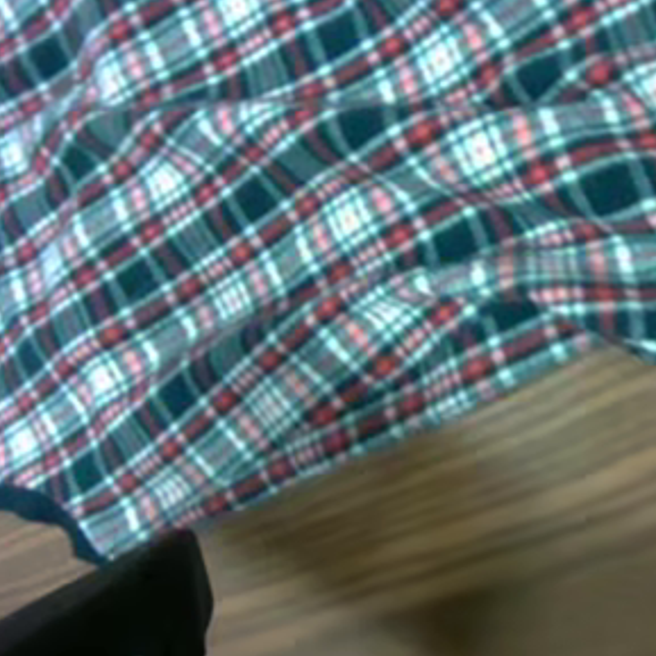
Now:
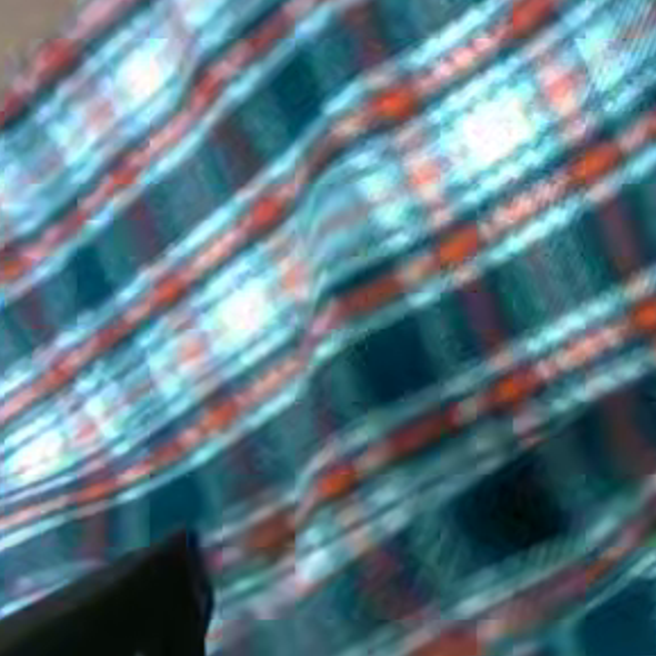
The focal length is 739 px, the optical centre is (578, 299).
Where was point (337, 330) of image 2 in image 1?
out of view
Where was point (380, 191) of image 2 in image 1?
out of view
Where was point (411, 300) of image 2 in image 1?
out of view
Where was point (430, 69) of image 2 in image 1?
out of view
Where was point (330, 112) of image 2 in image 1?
out of view
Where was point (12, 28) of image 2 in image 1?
out of view
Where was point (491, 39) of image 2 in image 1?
out of view
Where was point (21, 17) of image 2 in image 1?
out of view
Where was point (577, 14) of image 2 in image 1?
out of view
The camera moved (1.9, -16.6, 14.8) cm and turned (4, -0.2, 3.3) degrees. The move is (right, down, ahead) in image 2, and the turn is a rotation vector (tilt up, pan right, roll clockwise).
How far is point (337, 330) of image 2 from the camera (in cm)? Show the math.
Match in image 1: out of view, so can't triangulate
Depth ≈ 18.2 cm
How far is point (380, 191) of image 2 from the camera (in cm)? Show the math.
Match in image 1: out of view, so can't triangulate
Depth ≈ 18.0 cm
